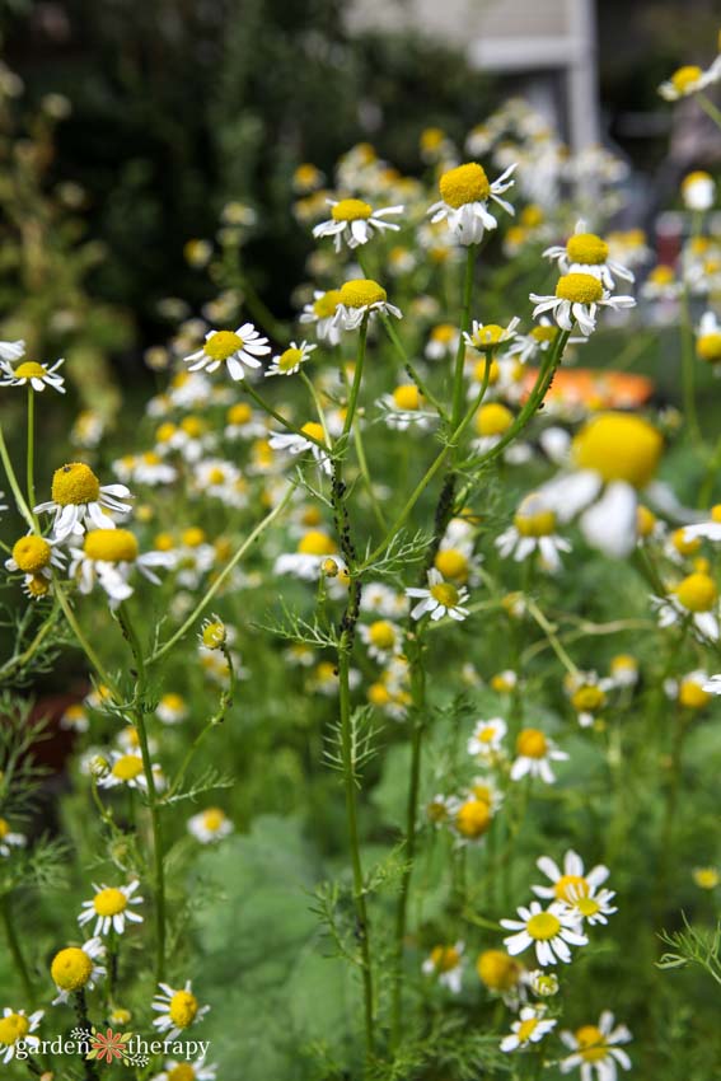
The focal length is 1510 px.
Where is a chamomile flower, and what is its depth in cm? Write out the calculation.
Position in the image: (579, 302)
Opposite edges: (535, 304), (633, 299)
Size in pixels = √((633 − 535)² + (304 − 299)²) = 98 px
Real size ≈ 2.2 cm
Depth = focal length × real size ÷ size in pixels = 1510 × 2.2 ÷ 98 = 33.9 cm
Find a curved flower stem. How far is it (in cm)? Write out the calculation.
Position in the image: (150, 786)
Opposite edges: (122, 603), (163, 977)
Size in pixels = √((163 − 122)² + (977 − 603)²) = 376 px
Real size ≈ 8.1 cm
Depth = focal length × real size ÷ size in pixels = 1510 × 8.1 ÷ 376 = 32.5 cm
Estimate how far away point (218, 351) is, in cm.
35.2
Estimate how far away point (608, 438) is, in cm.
25.1
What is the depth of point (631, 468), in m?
0.25
